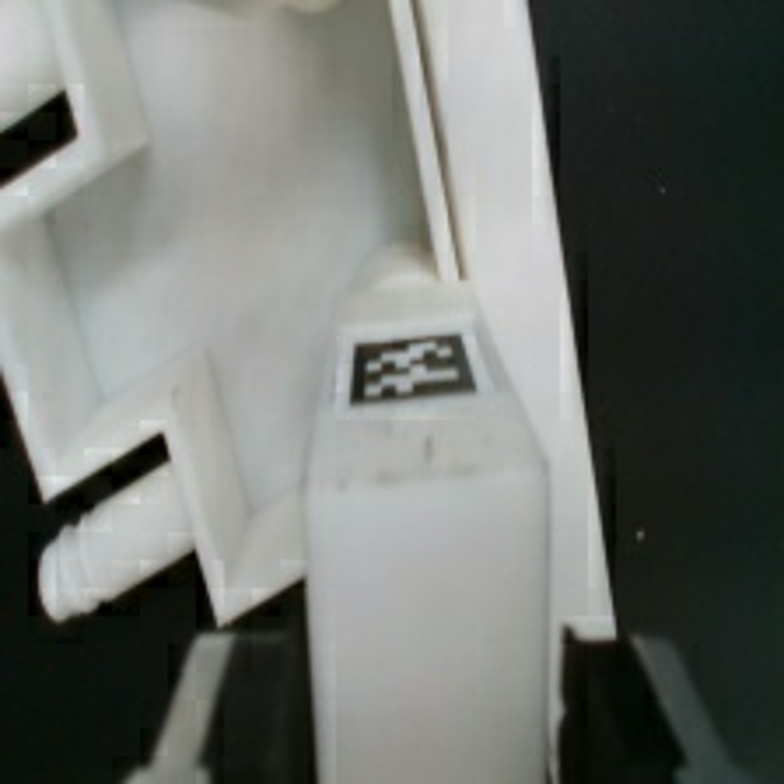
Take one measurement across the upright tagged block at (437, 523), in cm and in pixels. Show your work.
Real size ≈ 3.0 cm
Edge pixels: (309, 523), (547, 523)
Size in pixels = 547 − 309 = 238 px
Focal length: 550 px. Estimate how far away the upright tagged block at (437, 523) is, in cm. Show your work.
Distance from the camera = focal length × real size ÷ size in pixels = 550 × 3.0 ÷ 238 = 6.9 cm
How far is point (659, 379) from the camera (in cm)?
16.2
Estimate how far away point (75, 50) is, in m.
0.115
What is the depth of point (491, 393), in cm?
8.3
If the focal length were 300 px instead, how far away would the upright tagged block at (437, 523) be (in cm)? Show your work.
Distance from the camera = focal length × real size ÷ size in pixels = 300 × 3.0 ÷ 238 = 3.8 cm
